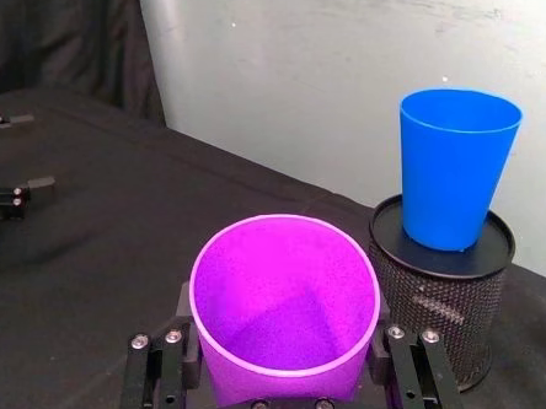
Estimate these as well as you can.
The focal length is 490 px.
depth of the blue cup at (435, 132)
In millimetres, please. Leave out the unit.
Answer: 248
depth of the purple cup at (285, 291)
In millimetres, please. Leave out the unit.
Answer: 169
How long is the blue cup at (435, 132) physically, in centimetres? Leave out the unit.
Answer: 9.4
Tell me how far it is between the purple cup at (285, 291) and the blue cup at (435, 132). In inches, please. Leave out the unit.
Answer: 5.1
